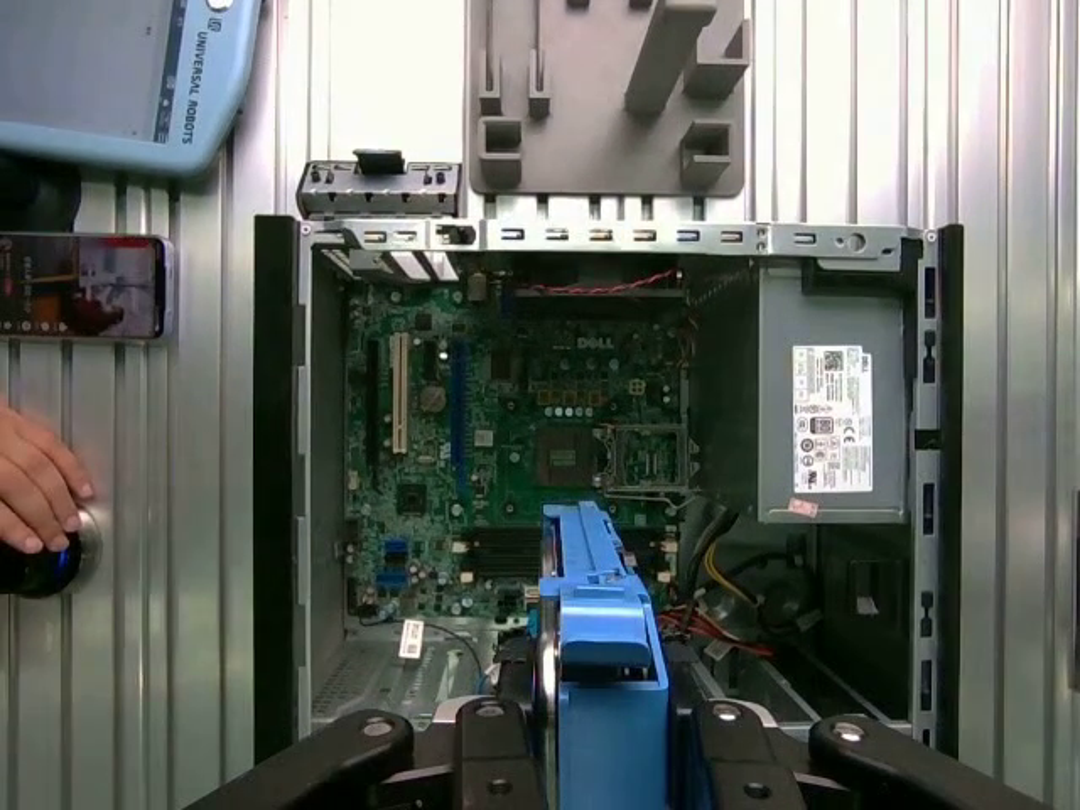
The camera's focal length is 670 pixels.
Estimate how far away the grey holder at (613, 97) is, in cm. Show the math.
Physical size: about 20.7 cm
Opposite edges: (469, 97), (743, 97)
Apparent size = 743 - 469 = 274 px
Distance from the camera = focal length * physical size / apparent size = 670 * 20.7 / 274 = 50.6 cm
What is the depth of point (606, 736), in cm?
12.4
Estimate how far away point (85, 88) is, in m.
0.467
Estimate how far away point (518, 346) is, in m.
0.486
